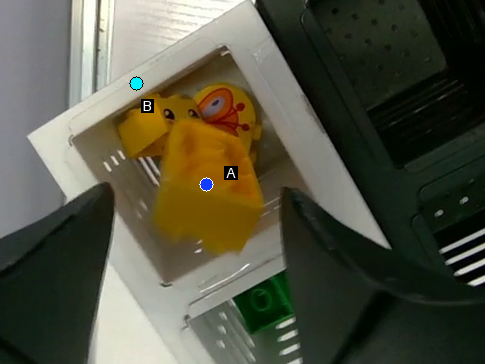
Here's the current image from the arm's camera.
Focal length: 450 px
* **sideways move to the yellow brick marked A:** right: 0.3cm
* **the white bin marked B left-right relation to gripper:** left
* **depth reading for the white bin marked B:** 17.9cm
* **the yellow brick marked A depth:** 15.2cm
